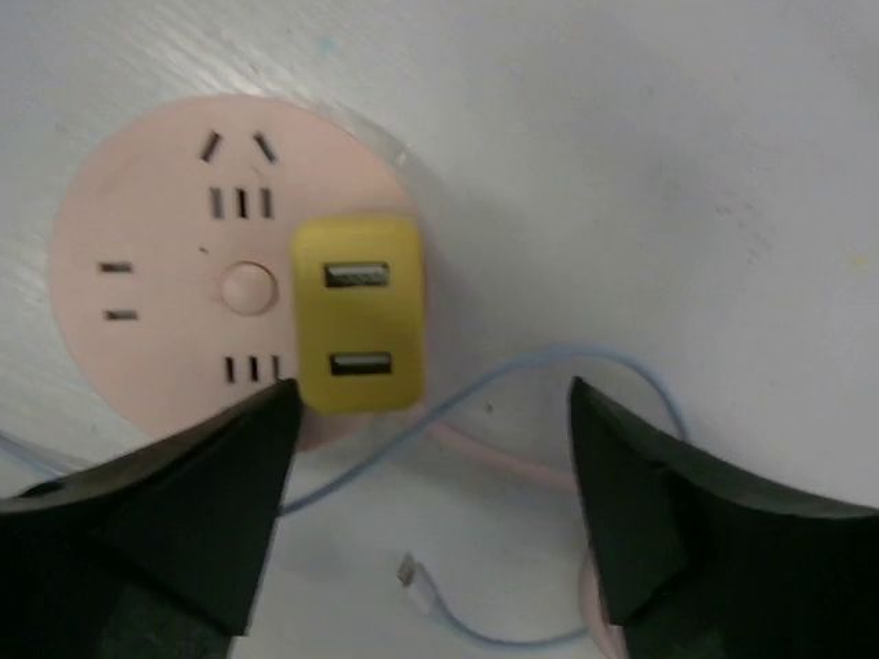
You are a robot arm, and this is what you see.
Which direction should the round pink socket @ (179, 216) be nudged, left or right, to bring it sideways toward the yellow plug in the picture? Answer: right
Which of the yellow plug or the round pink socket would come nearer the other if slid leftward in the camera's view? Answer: the yellow plug
